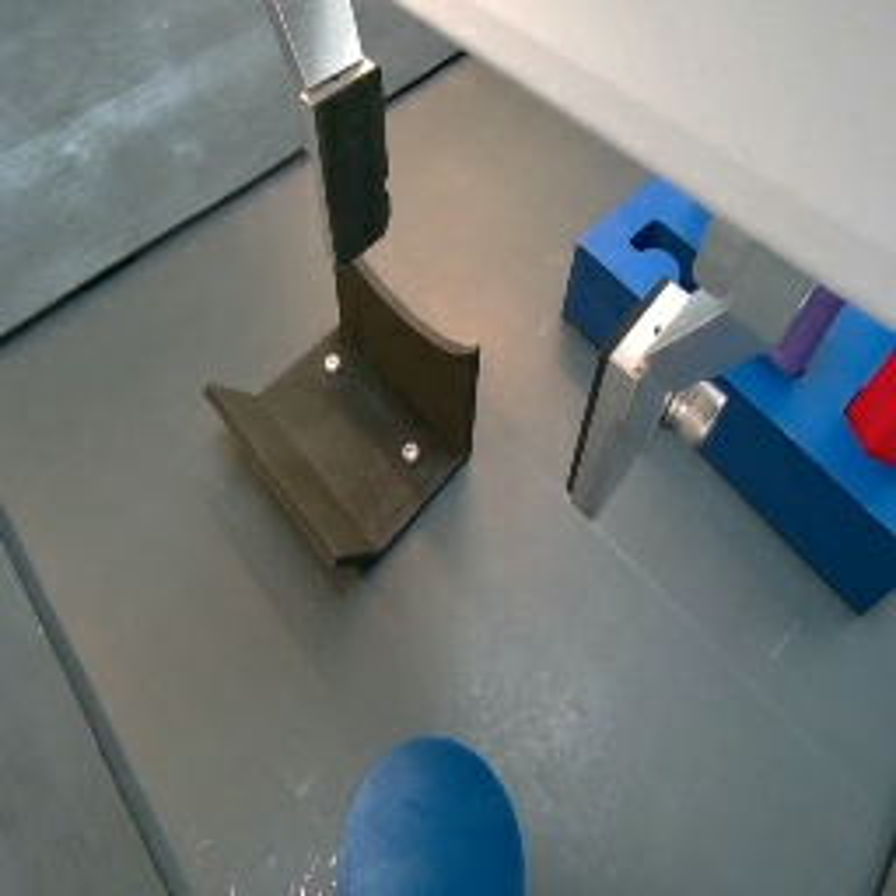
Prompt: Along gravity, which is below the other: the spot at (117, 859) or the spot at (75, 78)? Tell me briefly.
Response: The spot at (117, 859) is lower.

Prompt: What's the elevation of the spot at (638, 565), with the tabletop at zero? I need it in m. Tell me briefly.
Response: Its height is 0.000m.

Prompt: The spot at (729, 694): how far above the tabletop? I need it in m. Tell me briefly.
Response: Its height is 0.000m.

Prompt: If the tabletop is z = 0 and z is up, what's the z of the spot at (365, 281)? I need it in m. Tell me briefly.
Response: Its height is 0.057m.

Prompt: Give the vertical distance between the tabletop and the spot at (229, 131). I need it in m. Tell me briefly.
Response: Its height is 0.028m.

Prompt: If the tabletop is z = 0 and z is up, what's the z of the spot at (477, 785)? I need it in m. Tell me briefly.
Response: Its height is 0.151m.

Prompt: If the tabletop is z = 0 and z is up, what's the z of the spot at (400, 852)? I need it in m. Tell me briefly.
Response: Its height is 0.151m.

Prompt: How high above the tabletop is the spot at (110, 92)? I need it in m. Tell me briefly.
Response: Its height is 0.063m.

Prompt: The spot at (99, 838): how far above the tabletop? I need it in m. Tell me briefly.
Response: It's 0.023m up.

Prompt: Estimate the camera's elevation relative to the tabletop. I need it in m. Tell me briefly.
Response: The camera is at 0.284m.

